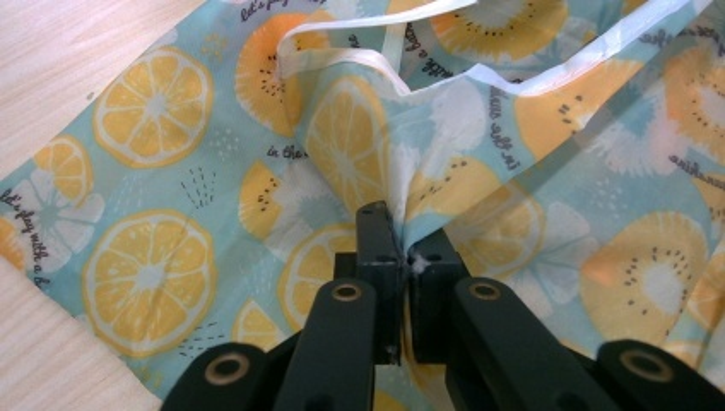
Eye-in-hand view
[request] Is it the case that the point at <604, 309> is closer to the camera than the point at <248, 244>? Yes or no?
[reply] yes
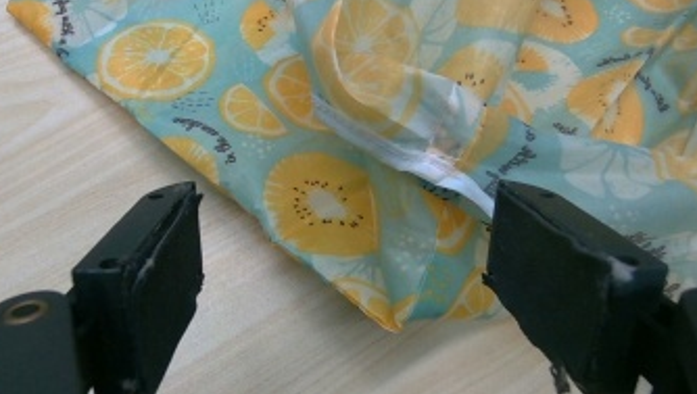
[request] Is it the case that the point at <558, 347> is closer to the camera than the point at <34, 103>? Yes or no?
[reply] yes
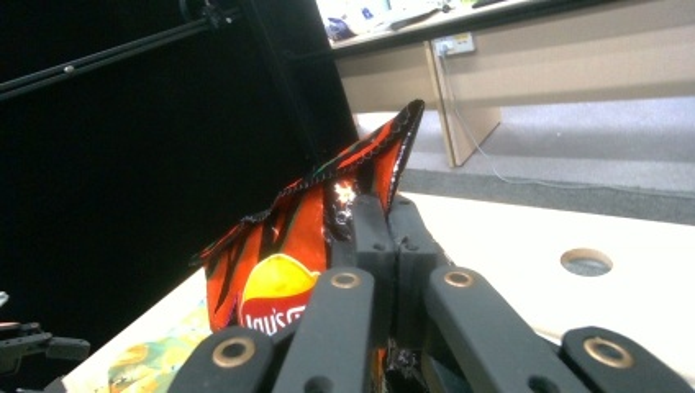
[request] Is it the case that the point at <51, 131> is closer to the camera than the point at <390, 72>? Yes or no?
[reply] yes
